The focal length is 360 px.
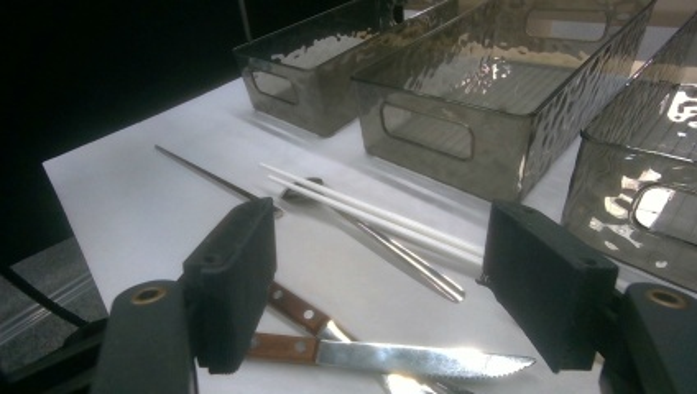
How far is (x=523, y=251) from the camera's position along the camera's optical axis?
0.272ft

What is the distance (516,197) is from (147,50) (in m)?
1.20

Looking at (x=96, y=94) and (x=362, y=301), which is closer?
(x=362, y=301)

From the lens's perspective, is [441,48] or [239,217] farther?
[441,48]

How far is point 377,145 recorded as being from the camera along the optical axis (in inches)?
12.80

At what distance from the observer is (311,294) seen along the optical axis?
0.23 metres

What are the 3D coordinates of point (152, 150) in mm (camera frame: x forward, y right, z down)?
(429, -236, -57)

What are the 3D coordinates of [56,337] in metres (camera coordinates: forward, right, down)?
(1.057, -0.868, 0.418)

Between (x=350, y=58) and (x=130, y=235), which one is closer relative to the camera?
(x=130, y=235)

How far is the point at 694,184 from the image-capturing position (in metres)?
0.16

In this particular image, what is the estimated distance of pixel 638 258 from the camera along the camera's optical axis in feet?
0.66

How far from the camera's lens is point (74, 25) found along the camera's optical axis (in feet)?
3.21

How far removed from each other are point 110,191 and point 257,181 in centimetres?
16.4

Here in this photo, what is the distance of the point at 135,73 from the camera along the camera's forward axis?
1.10m

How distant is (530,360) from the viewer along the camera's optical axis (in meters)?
0.17

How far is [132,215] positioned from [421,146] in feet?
0.89

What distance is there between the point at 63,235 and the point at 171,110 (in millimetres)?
1095
